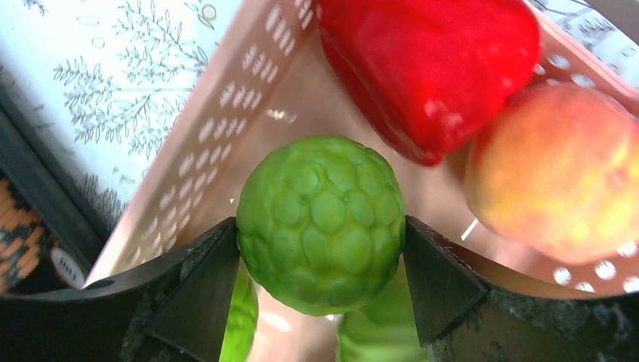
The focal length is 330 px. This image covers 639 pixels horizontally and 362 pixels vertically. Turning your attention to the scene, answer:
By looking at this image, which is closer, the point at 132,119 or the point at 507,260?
the point at 132,119

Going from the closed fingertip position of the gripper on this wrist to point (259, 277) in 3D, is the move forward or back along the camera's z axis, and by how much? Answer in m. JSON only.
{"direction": "back", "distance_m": 0.030}

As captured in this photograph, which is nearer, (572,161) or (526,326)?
(526,326)

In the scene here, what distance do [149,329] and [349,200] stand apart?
0.07 metres

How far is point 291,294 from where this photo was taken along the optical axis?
0.11m

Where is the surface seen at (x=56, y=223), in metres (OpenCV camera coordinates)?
(-0.131, 0.019, 0.159)

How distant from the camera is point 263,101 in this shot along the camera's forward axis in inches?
6.69

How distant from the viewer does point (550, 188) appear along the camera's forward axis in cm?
12.4

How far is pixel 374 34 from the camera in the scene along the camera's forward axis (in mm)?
120

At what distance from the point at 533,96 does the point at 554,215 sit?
48 mm

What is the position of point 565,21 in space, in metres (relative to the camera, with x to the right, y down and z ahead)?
(0.131, -0.088, 0.174)

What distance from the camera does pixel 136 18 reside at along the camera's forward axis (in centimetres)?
17.0

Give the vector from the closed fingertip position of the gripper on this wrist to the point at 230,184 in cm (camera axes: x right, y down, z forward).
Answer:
(-5.3, -1.9, 4.2)

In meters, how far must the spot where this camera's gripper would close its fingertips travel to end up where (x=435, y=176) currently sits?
0.08

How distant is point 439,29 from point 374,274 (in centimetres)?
8.9

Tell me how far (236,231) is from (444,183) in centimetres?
12.4

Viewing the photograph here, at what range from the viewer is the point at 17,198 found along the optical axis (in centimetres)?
15.8

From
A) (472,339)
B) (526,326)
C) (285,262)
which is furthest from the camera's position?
(285,262)

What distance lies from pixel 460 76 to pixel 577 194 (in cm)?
6.3

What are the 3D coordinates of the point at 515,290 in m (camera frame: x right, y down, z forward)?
(0.040, 0.022, 0.067)

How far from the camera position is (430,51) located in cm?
11.6

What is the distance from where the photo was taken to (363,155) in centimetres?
12.5

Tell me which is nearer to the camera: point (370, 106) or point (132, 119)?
point (370, 106)

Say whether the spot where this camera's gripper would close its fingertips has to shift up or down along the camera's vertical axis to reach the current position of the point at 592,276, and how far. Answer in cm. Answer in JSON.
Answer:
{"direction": "down", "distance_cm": 3.0}

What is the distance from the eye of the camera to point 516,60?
11.6 centimetres

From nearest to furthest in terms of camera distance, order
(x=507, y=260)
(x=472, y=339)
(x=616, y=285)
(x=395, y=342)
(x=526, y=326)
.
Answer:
(x=526, y=326) → (x=472, y=339) → (x=395, y=342) → (x=616, y=285) → (x=507, y=260)

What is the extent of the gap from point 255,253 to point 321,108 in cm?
9.6
